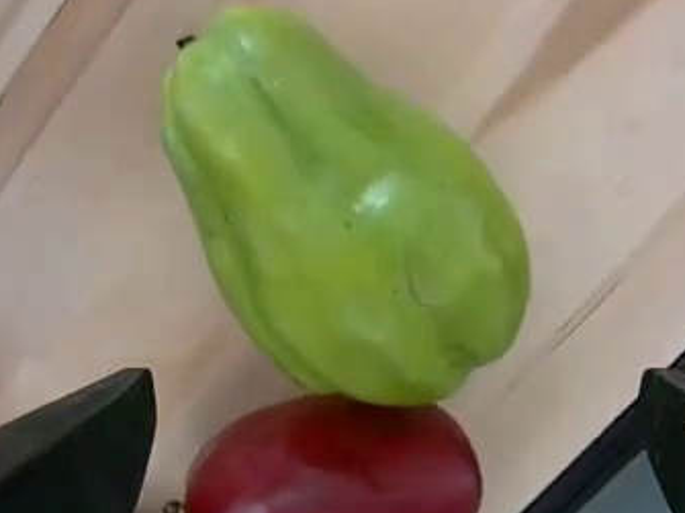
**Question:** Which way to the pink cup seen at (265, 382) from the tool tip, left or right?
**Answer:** I can't see the pink cup here.

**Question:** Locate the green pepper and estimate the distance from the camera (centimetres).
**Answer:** (340, 203), 14.0 centimetres

